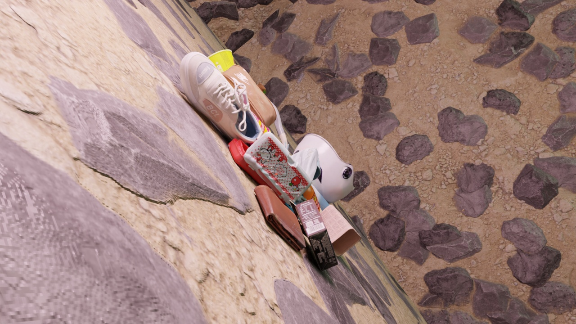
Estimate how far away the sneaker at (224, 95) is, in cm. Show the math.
Edge pixels: (180, 61), (260, 135)
Physical span parallel to the image plane ~ 22.7 cm
Span in the image = sqrt((260 - 180)**2 + (135 - 61)**2) = 109 px
Focal length ~ 410 px
Distance = focal length * physical span / span in the image = 410 * 22.7 / 109 = 85.4 cm
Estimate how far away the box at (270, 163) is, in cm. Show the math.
Edge pixels: (233, 139), (302, 197)
Physical span parallel to the image plane ~ 19.9 cm
Span in the image = sqrt((302 - 233)**2 + (197 - 139)**2) = 90 px
Distance = focal length * physical span / span in the image = 410 * 19.9 / 90 = 90.7 cm
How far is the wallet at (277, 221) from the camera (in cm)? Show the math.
Edge pixels: (254, 189), (305, 245)
Physical span parallel to the image plane ~ 14.7 cm
Span in the image = sqrt((305 - 254)**2 + (245 - 189)**2) = 76 px
Distance = focal length * physical span / span in the image = 410 * 14.7 / 76 = 79.3 cm
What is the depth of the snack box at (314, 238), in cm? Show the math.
Edge pixels: (302, 201), (330, 267)
Physical span parallel to the image plane ~ 15.4 cm
Span in the image = sqrt((330 - 302)**2 + (267 - 201)**2) = 72 px
Distance = focal length * physical span / span in the image = 410 * 15.4 / 72 = 87.7 cm
